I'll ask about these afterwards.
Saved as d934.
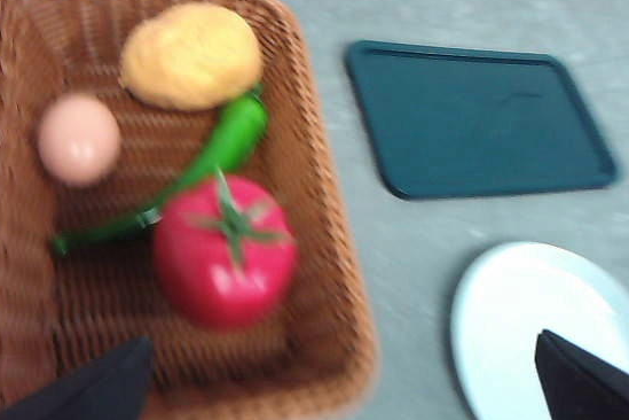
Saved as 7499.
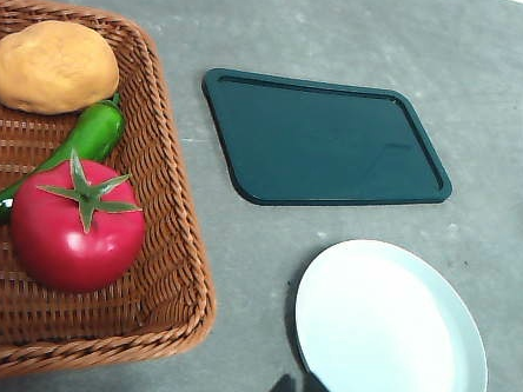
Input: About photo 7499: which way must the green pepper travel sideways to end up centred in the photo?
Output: right
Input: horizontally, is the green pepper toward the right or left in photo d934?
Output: left
